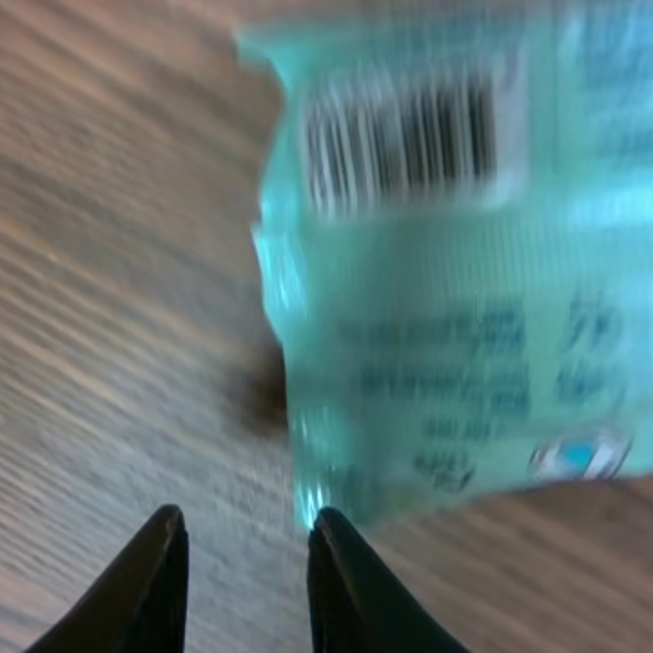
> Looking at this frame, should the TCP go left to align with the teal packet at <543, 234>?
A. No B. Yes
A
